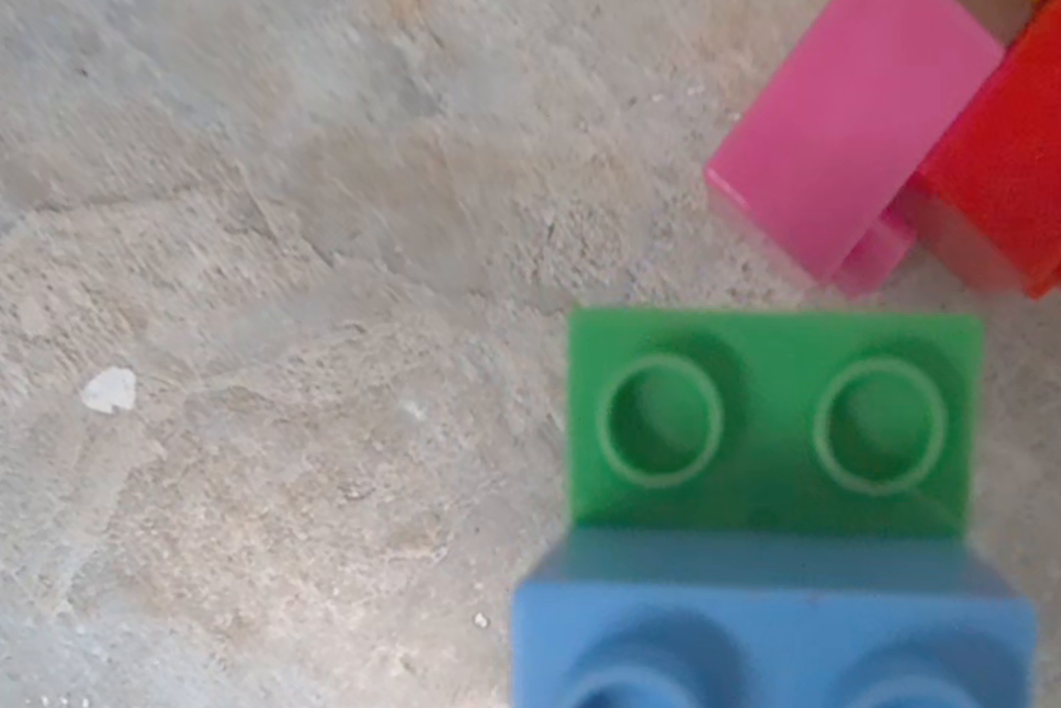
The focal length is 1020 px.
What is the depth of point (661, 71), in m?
0.150
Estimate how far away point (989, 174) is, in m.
0.118
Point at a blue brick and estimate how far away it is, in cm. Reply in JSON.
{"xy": [773, 696], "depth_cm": 6.1}
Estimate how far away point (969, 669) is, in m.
0.060
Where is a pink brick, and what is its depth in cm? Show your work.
Position in the image: (874, 85)
Opposite edges: (786, 60), (921, 162)
Size in the image = sqrt((921 - 786)^2 + (162 - 60)^2) = 169 px
True size ≈ 1.9 cm
Depth = focal length * true size / size in the image = 1020 * 1.9 / 169 = 11.5 cm
